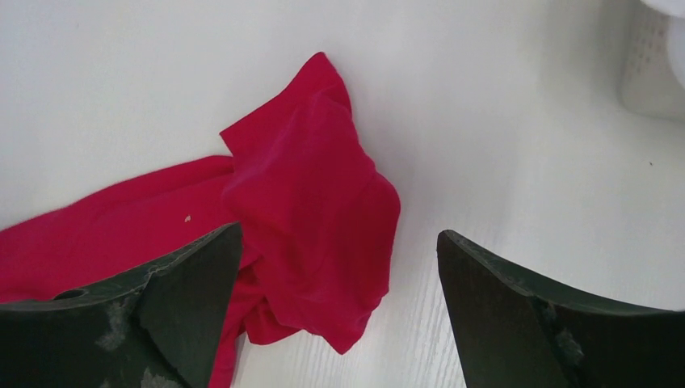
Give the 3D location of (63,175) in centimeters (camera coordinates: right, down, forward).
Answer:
(-26.1, -1.8, 32.1)

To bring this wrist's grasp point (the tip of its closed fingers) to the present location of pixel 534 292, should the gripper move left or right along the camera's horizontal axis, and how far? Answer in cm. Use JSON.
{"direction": "right", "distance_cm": 4.7}

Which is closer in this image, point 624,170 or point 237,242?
point 237,242

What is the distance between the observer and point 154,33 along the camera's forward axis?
325 mm

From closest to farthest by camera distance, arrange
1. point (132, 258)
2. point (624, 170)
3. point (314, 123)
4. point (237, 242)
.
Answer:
point (237, 242), point (314, 123), point (624, 170), point (132, 258)

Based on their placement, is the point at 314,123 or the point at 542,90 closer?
the point at 314,123

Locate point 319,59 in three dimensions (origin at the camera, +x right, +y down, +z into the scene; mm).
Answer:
(-21, -113, 289)

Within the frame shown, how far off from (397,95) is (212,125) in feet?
0.540

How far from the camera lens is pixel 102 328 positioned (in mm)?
64

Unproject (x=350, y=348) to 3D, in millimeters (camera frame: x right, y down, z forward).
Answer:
(4, 124, 281)

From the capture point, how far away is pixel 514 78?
0.938 ft

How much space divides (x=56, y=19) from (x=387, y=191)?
366 mm

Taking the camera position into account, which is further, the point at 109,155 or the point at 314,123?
the point at 109,155

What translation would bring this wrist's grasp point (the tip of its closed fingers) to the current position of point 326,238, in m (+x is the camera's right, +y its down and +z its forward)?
(-0.008, 0.011, 0.077)

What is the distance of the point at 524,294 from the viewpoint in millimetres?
79

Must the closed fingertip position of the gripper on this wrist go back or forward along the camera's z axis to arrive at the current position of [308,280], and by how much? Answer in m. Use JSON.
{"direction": "forward", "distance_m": 0.081}

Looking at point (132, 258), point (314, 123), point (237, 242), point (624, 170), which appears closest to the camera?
point (237, 242)

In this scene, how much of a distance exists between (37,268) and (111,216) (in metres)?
0.084

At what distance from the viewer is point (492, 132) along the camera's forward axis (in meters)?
0.284

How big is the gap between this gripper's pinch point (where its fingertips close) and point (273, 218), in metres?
0.083

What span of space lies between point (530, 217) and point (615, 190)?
6.8cm

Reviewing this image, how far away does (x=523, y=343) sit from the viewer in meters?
0.078

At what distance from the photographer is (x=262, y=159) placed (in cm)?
24.5

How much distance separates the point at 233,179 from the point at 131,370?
200 mm

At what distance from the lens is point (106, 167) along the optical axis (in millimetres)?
317

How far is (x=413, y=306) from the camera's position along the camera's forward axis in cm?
27.8

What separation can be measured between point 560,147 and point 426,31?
146mm
